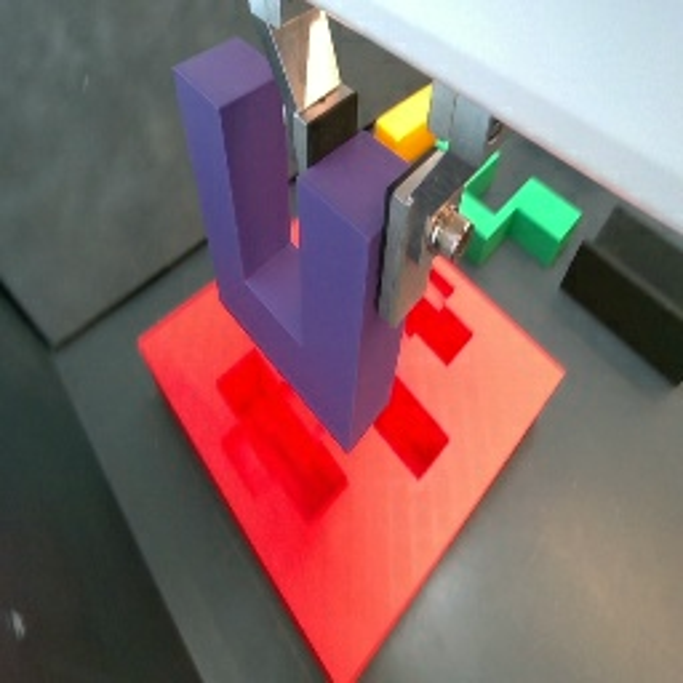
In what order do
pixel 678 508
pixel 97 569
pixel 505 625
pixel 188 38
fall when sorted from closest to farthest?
pixel 97 569 < pixel 505 625 < pixel 678 508 < pixel 188 38

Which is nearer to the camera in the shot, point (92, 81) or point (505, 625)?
point (505, 625)

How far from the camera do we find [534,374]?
30.9 centimetres

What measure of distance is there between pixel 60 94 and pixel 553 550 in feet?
1.610

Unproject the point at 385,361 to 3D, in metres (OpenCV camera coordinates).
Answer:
(0.021, 0.005, 0.170)

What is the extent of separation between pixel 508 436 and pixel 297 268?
178 mm

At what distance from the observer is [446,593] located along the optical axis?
0.953 feet

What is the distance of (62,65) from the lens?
0.361 meters

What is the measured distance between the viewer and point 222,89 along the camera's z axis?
15.1 cm

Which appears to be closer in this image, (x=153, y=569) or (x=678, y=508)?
(x=153, y=569)

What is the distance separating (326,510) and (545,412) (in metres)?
0.213

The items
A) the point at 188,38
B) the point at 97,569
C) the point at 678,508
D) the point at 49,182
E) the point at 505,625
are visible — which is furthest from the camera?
the point at 188,38

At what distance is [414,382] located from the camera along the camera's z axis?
0.305 meters

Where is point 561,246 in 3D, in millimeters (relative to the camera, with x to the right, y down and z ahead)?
(240, -77, 437)

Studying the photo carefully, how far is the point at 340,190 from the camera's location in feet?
0.407

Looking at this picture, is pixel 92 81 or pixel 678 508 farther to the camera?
pixel 92 81

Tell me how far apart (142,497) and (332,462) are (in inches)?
5.94

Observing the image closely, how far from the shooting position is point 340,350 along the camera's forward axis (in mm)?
154

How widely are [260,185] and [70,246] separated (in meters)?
0.284

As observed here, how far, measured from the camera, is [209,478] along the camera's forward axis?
32.2cm

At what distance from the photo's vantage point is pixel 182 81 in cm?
15.5

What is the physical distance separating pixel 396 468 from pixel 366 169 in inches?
7.10

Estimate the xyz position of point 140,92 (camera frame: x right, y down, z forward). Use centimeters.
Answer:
(-18.3, -18.0, 39.3)
